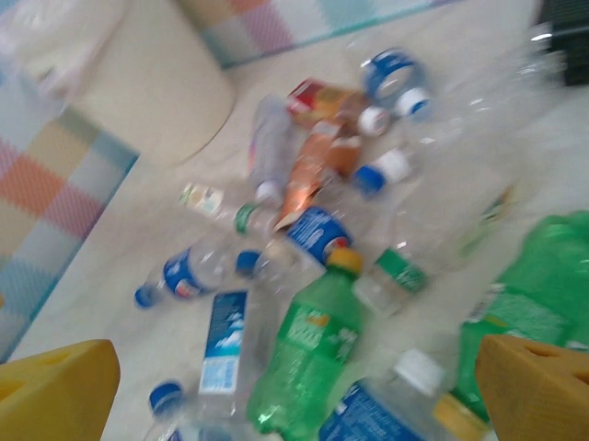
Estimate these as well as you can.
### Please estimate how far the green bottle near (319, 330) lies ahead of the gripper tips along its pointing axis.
About 14.3 cm.

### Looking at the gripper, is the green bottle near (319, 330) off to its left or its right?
Right.

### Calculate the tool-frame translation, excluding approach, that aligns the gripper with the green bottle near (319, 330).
Right by 2.0 cm; down by 12.4 cm.

